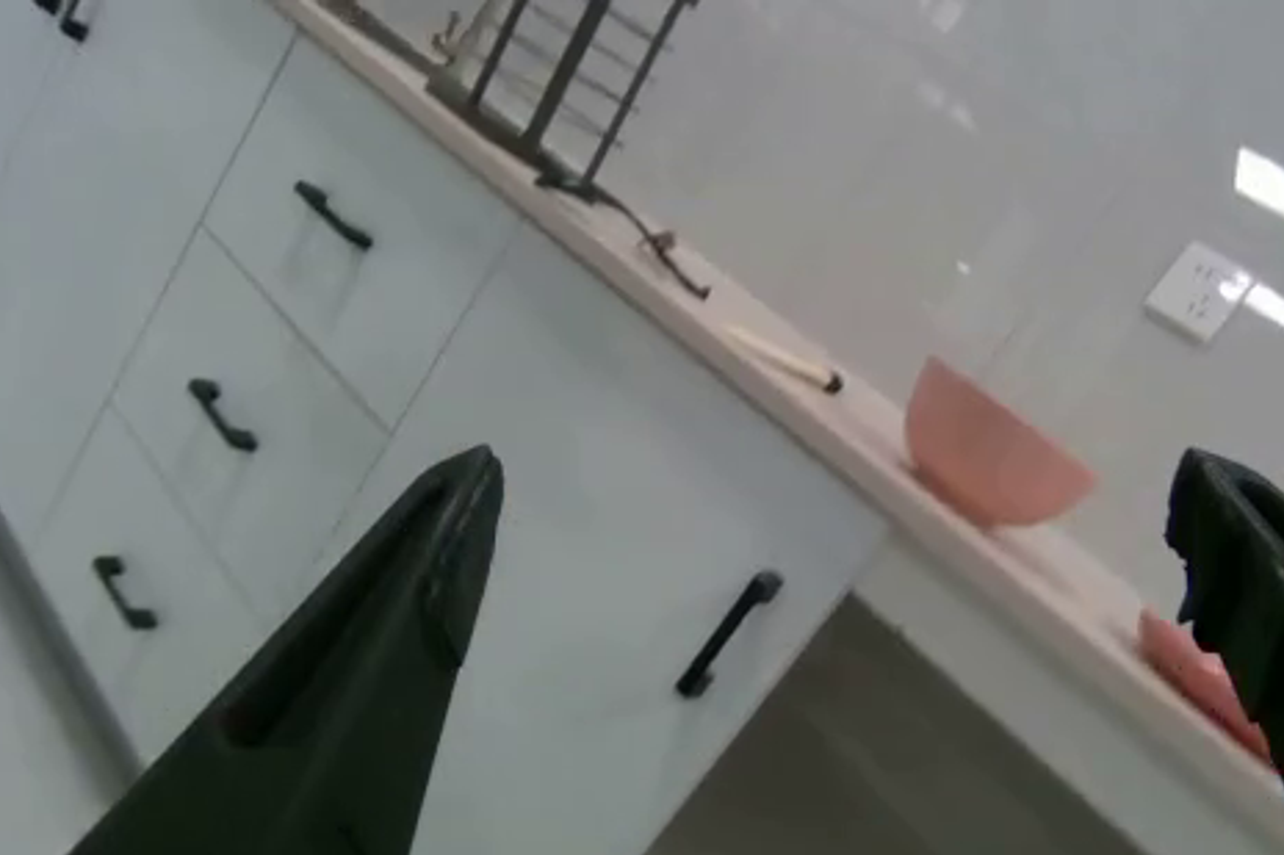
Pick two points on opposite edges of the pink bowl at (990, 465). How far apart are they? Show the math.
True span ≈ 12.0 cm
Edges: (909, 405), (1055, 514)
Span in the image = sqrt((1055 - 909)^2 + (514 - 405)^2) = 182 px
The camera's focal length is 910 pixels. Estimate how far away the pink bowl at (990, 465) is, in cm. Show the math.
Depth = focal length * true span / span in the image = 910 * 12.0 / 182 = 60.0 cm
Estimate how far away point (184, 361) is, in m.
0.89
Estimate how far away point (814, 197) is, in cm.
126.4
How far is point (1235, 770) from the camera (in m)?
0.44
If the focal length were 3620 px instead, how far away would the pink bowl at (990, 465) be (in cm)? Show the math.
Depth = focal length * true span / span in the image = 3620 * 12.0 / 182 = 238.7 cm
